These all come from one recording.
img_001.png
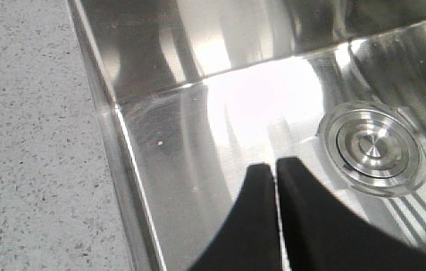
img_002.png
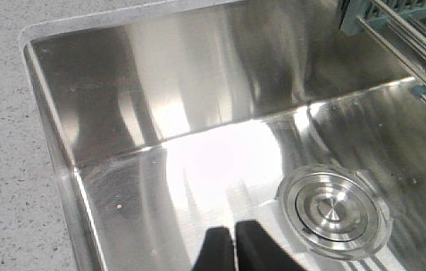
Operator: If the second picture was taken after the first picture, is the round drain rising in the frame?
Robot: no
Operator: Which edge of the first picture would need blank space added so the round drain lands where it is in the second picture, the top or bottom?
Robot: top
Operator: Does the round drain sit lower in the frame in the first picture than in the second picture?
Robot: no
